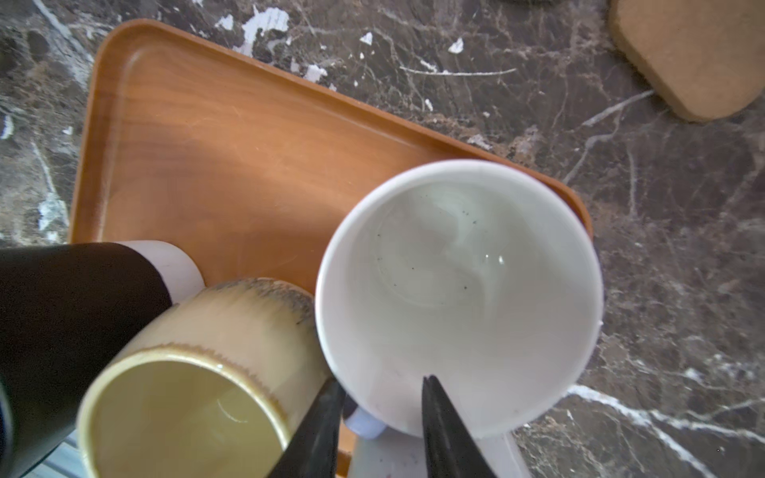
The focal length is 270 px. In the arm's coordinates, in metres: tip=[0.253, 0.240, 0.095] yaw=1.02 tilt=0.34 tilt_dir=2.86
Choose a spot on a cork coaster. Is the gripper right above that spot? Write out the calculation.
Cork coaster: at (694, 44)
Spot straight below the gripper: (377, 392)
Error right in the image ≈ 0.159 m
Error up in the image ≈ 0.137 m
Image right, in the arm's axes = (cos(yaw), sin(yaw)) = (cos(1.02), sin(1.02)) = (0.523, 0.852)
Image up, in the arm's axes = (-sin(yaw), cos(yaw)) = (-0.852, 0.523)
Move = error right · image right + error up · image up = 0.159 · (0.523, 0.852) + 0.137 · (-0.852, 0.523) = (-0.034, 0.207) m
Goal = tip + move = (0.253, 0.240) + (-0.034, 0.207) = (0.219, 0.447) m
Distance to move = √((-0.034)² + 0.207²) = 0.210 m
Lined up (within 0.02 m)? 0.210 ≥ 0.02, so no
